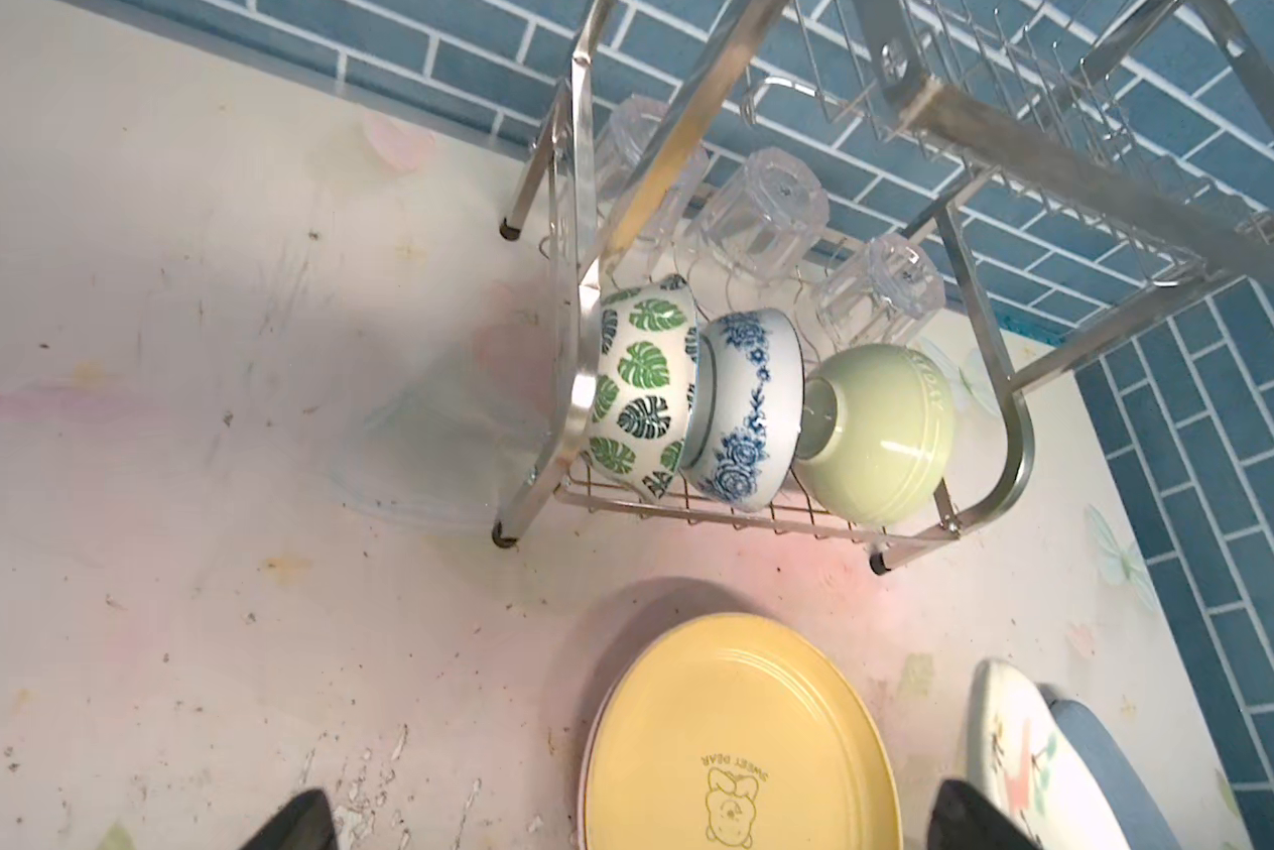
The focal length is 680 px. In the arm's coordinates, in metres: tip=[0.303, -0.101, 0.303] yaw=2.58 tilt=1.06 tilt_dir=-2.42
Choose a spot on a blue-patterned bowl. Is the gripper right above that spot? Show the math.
Blue-patterned bowl: pixel (744, 409)
Going straight down, the gripper lands at: (336, 839)
Error right in the picture ≈ 0.153 m
Error up in the picture ≈ 0.184 m
Picture right, in the arm's axes = (cos(yaw), sin(yaw)) = (cos(2.58), sin(2.58)) = (-0.846, 0.533)
Picture up, in the arm's axes = (-sin(yaw), cos(yaw)) = (-0.533, -0.846)
Move = error right × picture right + error up × picture up = 0.153 × (-0.846, 0.533) + 0.184 × (-0.533, -0.846) = (-0.228, -0.074) m
Goal = tip + move = (0.303, -0.101) + (-0.228, -0.074) = (0.075, -0.175) m
Distance to move = √((-0.228)² + (-0.074)²) = 0.240 m
Lined up (within 0.02 m)? 0.240 ≥ 0.02, so no
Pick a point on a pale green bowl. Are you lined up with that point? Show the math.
Pale green bowl: pixel (878, 409)
Going straight down, the gripper lands at: (336, 839)
Error right in the picture ≈ 0.252 m
Error up in the picture ≈ 0.207 m
Picture right, in the arm's axes = (cos(yaw), sin(yaw)) = (cos(2.58), sin(2.58)) = (-0.846, 0.533)
Picture up, in the arm's axes = (-sin(yaw), cos(yaw)) = (-0.533, -0.846)
Move = error right × picture right + error up × picture up = 0.252 × (-0.846, 0.533) + 0.207 × (-0.533, -0.846) = (-0.324, -0.041) m
Goal = tip + move = (0.303, -0.101) + (-0.324, -0.041) = (-0.021, -0.142) m
Distance to move = √((-0.324)² + (-0.041)²) = 0.327 m
Lined up (within 0.02 m)? 0.327 ≥ 0.02, so no
